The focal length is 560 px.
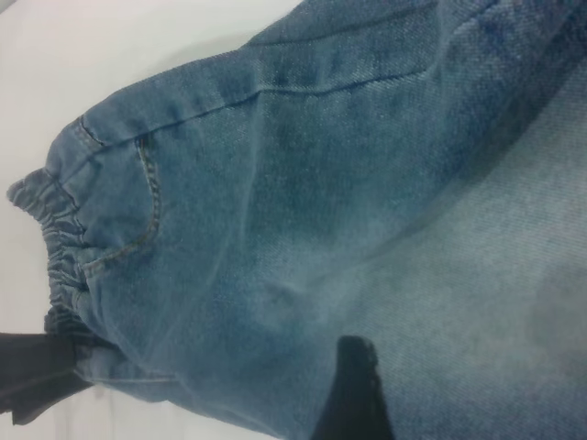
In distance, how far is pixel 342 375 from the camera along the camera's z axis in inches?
4.10

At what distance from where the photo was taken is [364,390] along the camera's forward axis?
0.098 meters

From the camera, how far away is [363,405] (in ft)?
0.306

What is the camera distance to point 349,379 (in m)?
0.102

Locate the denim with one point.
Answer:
(348, 211)

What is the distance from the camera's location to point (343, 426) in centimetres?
8.7

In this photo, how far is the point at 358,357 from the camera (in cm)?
11.0
